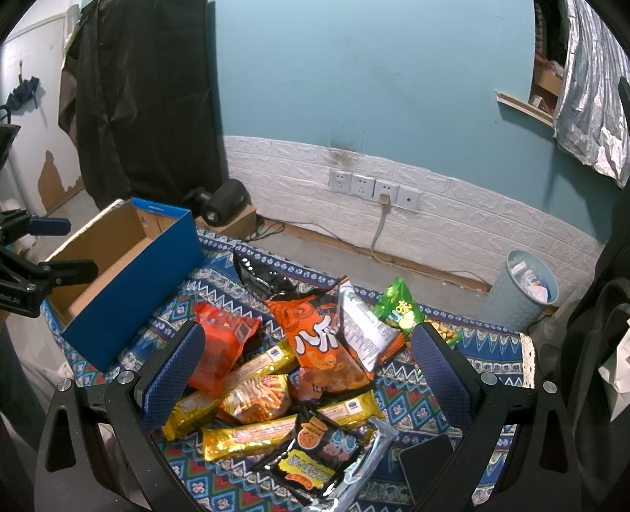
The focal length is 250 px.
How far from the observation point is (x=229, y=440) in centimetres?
21.6

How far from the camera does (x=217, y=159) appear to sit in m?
0.996

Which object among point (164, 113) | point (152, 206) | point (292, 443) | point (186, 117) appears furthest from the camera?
point (186, 117)

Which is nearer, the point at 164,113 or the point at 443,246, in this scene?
the point at 164,113

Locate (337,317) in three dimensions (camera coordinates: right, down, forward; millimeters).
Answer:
(29, 76, 309)

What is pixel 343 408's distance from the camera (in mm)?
263

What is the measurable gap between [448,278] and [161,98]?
4.180ft

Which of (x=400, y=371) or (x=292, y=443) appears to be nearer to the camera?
(x=292, y=443)

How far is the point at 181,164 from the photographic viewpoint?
838 mm

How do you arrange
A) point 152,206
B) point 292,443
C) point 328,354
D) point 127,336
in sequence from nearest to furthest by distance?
point 292,443 → point 328,354 → point 127,336 → point 152,206

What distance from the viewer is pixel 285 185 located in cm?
100.7

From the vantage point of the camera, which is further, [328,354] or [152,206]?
[152,206]

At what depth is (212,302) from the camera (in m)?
0.384

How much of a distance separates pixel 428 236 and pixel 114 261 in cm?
98.4

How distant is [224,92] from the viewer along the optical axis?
82.8 centimetres

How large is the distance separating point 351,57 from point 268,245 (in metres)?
0.806

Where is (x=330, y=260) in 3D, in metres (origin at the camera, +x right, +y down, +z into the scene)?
(0.064, 0.017, 1.020)

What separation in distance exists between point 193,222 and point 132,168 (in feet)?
1.681

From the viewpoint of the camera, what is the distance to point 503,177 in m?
0.610

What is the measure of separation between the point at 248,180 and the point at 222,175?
0.428 feet

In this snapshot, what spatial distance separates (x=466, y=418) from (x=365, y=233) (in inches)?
37.67

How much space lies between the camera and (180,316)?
350 millimetres

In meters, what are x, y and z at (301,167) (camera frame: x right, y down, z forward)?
(-0.049, -0.338, 0.924)
